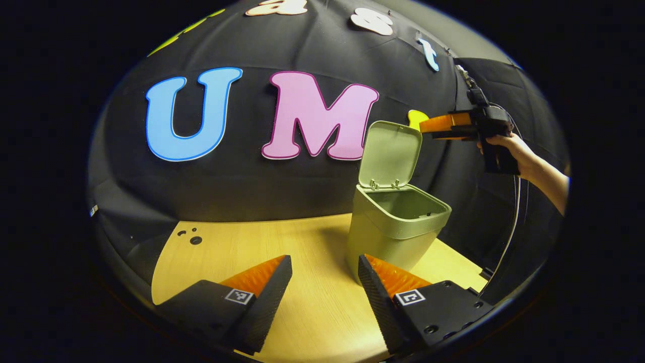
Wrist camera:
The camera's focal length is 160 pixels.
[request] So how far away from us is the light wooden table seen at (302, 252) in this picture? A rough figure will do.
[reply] 18 in.
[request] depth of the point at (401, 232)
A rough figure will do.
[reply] 10 in.
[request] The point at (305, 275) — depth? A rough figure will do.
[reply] 15 in.
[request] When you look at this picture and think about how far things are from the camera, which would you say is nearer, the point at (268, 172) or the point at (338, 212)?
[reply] The point at (268, 172).
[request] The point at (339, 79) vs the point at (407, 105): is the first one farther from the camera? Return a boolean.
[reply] False
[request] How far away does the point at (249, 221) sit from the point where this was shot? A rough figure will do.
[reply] 22 in.
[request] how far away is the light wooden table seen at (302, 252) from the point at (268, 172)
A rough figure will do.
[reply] 12 in.
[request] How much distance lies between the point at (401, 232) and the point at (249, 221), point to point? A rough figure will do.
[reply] 21 in.
